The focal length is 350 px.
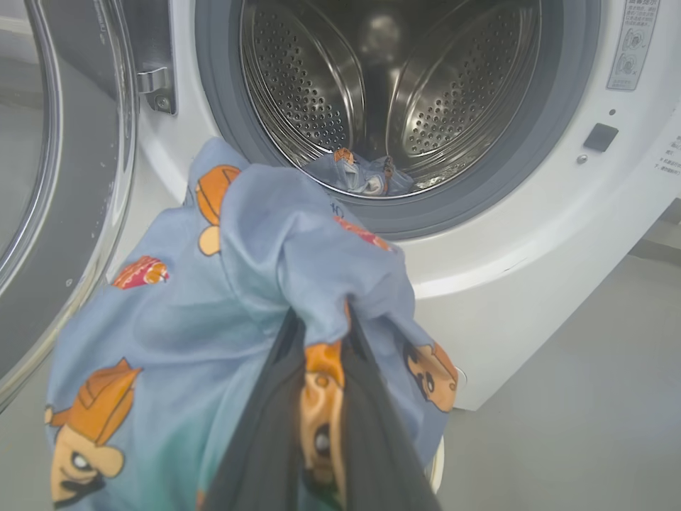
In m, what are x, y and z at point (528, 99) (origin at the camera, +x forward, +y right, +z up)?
(0.304, 0.166, 0.137)

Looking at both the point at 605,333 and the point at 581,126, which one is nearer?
the point at 581,126

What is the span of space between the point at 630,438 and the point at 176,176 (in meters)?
0.836

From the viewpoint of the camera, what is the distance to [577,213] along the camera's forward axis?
1.098 feet

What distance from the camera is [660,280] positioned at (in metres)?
1.121

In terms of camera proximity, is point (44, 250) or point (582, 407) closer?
point (44, 250)

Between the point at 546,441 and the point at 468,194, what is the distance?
479 millimetres

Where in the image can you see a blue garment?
[272, 241]

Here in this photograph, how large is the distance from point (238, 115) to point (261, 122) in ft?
0.175

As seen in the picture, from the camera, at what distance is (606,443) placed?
59.3 centimetres

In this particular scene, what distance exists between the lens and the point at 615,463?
0.567 metres

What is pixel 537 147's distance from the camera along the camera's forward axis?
308 millimetres

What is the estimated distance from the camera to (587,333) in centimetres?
81.7

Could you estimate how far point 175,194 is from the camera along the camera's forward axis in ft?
1.135

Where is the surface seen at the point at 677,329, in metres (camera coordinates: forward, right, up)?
(0.919, 0.899, -0.198)

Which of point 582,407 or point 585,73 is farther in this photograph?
point 582,407

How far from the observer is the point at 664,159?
11.33 inches

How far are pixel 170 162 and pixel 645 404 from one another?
930 millimetres
